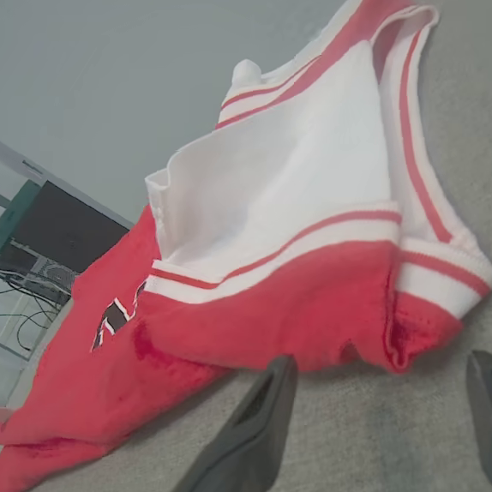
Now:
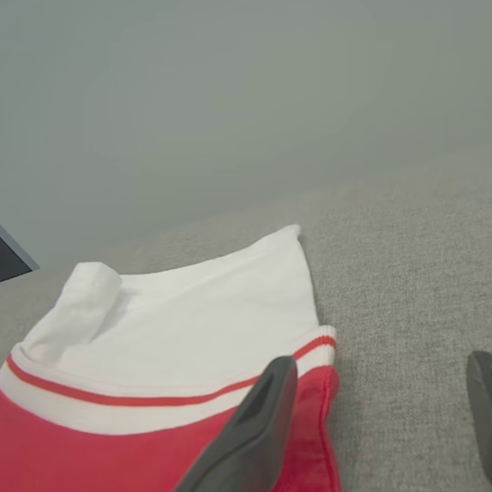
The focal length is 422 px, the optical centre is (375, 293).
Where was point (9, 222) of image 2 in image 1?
[116, 207]
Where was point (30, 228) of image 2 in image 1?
[133, 206]
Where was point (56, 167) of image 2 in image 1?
[132, 142]
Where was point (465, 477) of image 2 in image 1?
out of view
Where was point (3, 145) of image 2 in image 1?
[87, 139]
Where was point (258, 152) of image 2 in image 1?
[282, 55]
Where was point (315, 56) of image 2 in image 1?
out of view
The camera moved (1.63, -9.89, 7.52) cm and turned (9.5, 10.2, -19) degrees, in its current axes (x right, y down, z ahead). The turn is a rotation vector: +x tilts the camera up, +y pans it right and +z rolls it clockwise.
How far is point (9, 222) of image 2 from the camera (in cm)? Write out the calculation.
In image 1: (116, 207)
Lens distortion: too large to triangulate
Depth by eye ≈ 64.4 cm
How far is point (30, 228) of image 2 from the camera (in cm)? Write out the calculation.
In image 1: (133, 206)
Lens distortion: too large to triangulate
Depth by eye ≈ 65.1 cm
